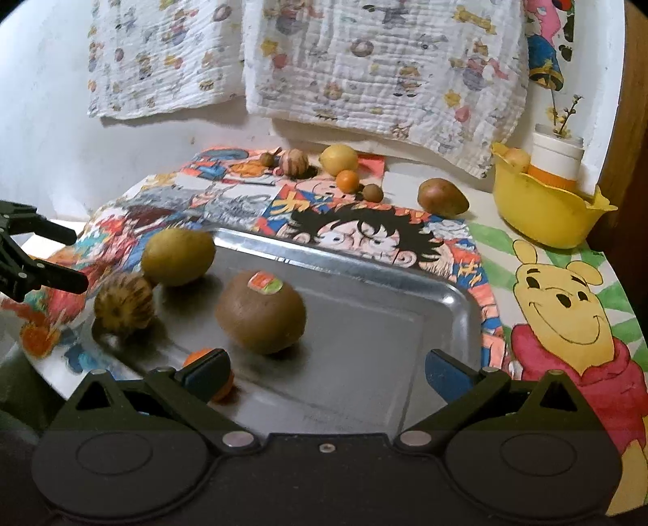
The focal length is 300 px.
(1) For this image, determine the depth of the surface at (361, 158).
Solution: 20.4in
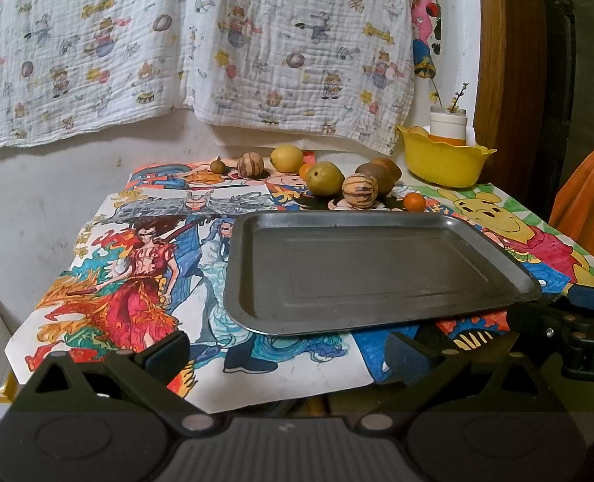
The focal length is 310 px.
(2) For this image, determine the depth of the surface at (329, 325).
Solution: 7.8in
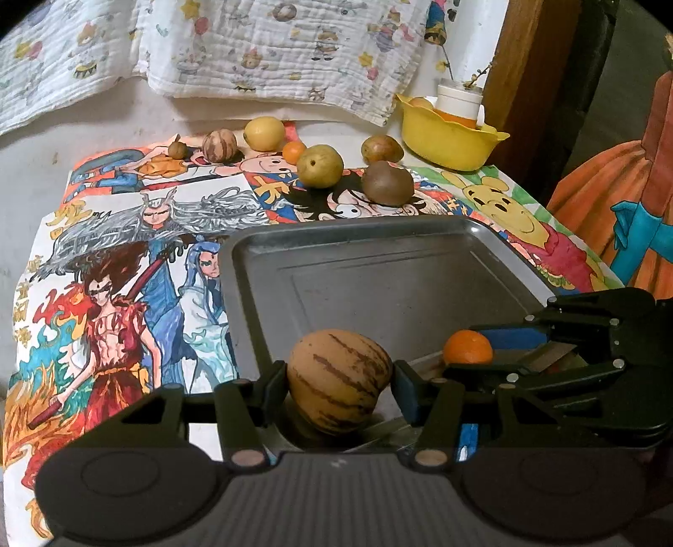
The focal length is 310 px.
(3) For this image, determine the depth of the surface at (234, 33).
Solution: 11.7in
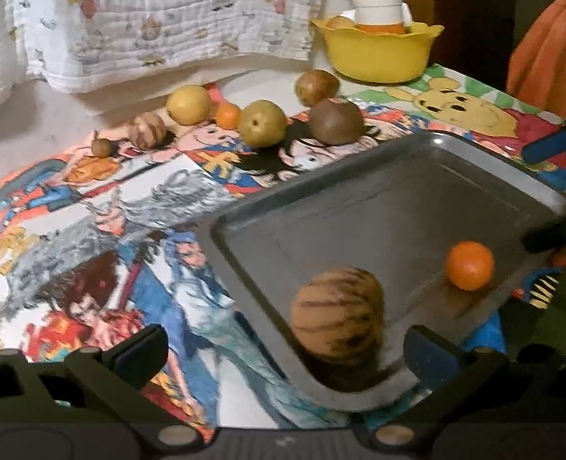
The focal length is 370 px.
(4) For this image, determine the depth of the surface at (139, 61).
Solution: 16.4in
